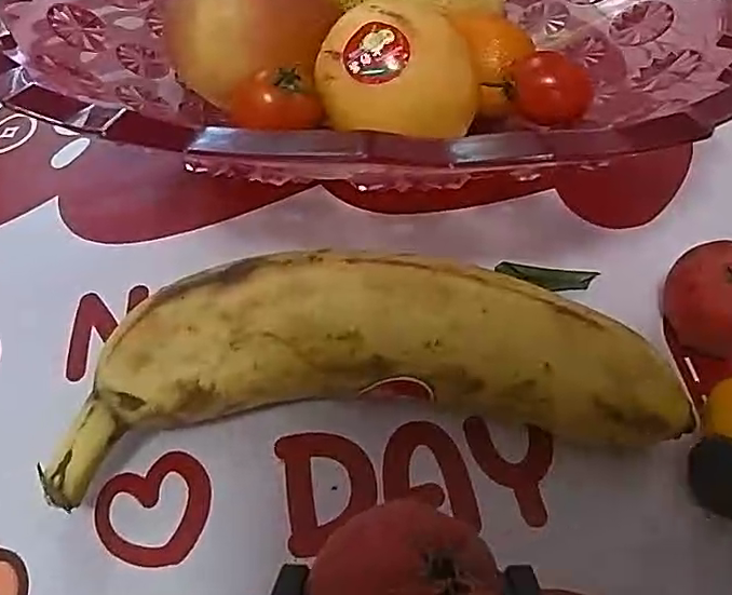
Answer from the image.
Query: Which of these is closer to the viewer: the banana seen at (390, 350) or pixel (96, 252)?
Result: the banana seen at (390, 350)
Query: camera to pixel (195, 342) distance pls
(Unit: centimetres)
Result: around 14.6 cm
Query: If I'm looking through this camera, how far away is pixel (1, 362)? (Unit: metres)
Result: around 0.177 m
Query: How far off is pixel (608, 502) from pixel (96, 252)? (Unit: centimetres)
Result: around 17.2 cm
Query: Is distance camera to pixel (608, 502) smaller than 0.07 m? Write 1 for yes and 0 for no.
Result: 0
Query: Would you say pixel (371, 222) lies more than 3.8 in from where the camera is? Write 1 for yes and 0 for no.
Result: 1
